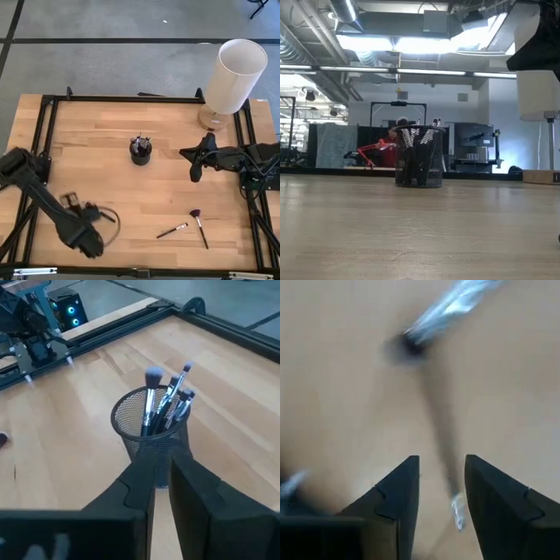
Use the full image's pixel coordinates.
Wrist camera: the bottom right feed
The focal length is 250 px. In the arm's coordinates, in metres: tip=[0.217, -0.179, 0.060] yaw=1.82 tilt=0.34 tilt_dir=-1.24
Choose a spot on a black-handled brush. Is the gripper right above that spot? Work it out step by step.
Black-handled brush: pixel (437, 412)
Going straight down, the gripper lands at: (463, 407)
Offset right in the image ≈ -0.019 m
Offset up in the image ≈ -0.006 m
Image right, in the arm's axes = (cos(yaw), sin(yaw)) = (cos(1.82), sin(1.82)) = (-0.247, 0.969)
Image up, in the arm's axes = (-sin(yaw), cos(yaw)) = (-0.969, -0.247)
Move = offset right × image right + offset up × image up = -0.019 × (-0.247, 0.969) + (-0.006) × (-0.969, -0.247) = (0.011, -0.017) m
New position = tip + move = (0.217, -0.179) + (0.011, -0.017) = (0.228, -0.196) m
Length of the move = √(0.011² + (-0.017)²) = 0.02025 m
Lined up (within 0.02 m)? 0.02025 ≥ 0.02, so no
